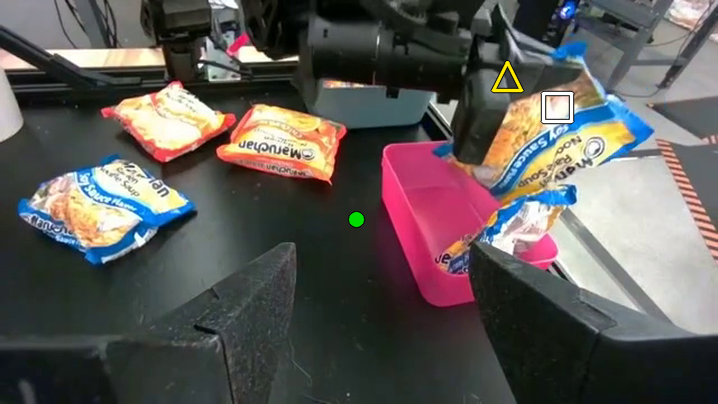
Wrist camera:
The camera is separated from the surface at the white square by 0.271 meters.
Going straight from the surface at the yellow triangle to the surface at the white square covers 0.046 meters.
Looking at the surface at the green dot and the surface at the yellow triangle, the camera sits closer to the surface at the yellow triangle.
